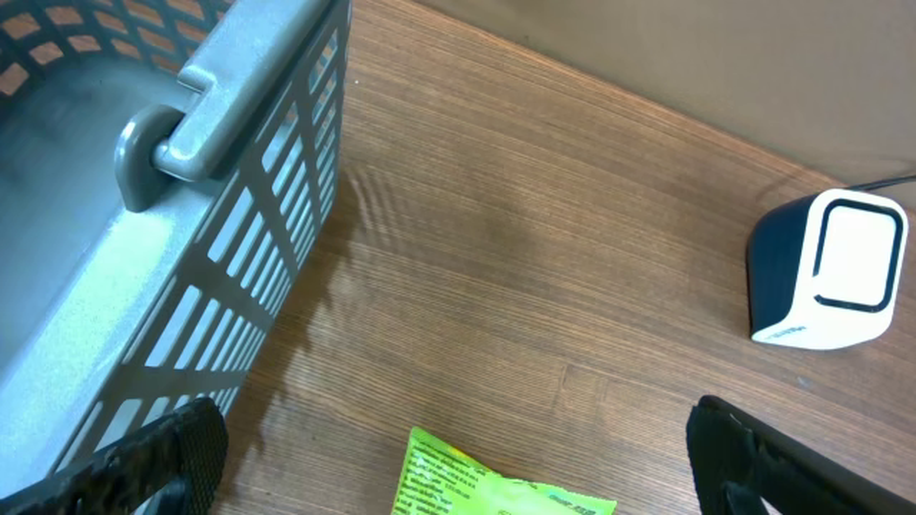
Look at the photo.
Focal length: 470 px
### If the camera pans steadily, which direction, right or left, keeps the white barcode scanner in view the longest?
right

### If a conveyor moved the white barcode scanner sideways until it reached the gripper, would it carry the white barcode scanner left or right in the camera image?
left

